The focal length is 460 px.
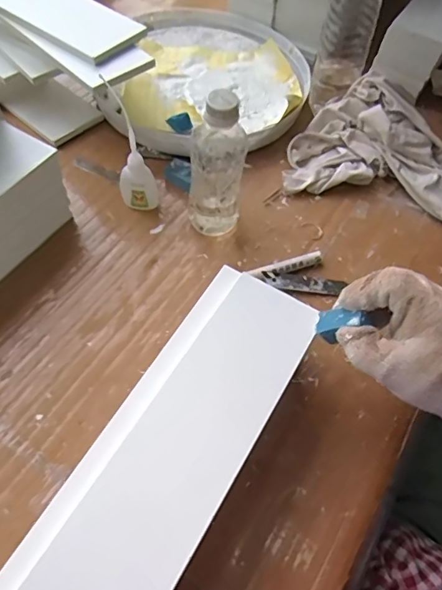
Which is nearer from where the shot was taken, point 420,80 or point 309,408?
point 309,408

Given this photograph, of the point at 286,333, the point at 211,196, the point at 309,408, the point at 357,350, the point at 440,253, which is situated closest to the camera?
the point at 357,350

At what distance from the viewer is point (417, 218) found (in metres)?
0.57

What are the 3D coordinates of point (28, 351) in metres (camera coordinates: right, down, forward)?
(-0.186, 0.054, 0.446)

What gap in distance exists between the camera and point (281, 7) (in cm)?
69.7

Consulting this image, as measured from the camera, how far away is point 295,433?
420mm

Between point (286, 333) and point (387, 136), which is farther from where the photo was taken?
point (387, 136)

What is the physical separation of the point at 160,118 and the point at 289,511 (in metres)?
0.48

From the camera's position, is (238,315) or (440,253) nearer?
(238,315)

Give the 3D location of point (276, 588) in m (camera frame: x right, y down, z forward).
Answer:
(0.043, 0.227, 0.358)

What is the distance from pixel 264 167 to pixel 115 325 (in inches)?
11.46

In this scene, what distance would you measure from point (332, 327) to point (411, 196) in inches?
12.10

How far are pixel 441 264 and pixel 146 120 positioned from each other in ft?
1.32

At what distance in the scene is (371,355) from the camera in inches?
13.50

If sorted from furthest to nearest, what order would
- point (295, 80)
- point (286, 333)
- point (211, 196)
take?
1. point (295, 80)
2. point (211, 196)
3. point (286, 333)

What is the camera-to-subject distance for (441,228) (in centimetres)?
57.2

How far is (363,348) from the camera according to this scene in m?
0.35

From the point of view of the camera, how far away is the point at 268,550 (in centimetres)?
37.0

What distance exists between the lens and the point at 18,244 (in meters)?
0.49

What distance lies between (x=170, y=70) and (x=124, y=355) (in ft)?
1.42

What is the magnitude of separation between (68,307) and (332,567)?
33.6 cm

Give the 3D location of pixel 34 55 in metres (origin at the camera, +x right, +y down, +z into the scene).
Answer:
(-0.221, -0.283, 0.548)

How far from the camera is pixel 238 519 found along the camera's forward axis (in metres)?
0.38
